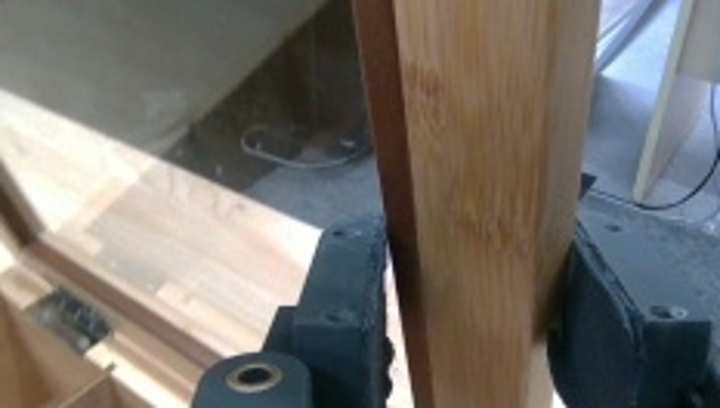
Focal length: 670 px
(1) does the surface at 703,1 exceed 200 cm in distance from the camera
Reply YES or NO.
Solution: NO
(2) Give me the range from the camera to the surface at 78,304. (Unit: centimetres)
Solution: Estimated at 26.0 cm.
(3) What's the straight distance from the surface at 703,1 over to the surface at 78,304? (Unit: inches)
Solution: The distance is about 51.7 in.
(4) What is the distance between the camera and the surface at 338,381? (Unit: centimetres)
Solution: Somewhere near 7.6 cm.
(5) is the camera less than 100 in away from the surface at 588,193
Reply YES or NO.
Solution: YES
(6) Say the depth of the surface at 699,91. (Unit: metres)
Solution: Looks like 1.485 m.
